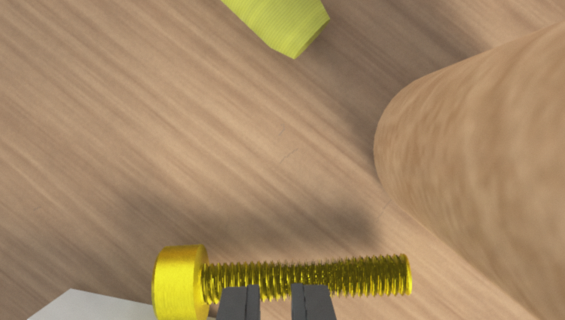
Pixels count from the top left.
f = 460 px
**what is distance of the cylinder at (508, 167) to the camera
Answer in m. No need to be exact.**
0.04 m

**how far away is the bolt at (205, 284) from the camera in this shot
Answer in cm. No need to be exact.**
11 cm

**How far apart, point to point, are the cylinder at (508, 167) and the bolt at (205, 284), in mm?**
82 mm

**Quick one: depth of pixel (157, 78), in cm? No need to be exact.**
12 cm

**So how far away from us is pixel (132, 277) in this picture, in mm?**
122 mm

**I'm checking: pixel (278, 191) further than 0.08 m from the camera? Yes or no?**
Yes

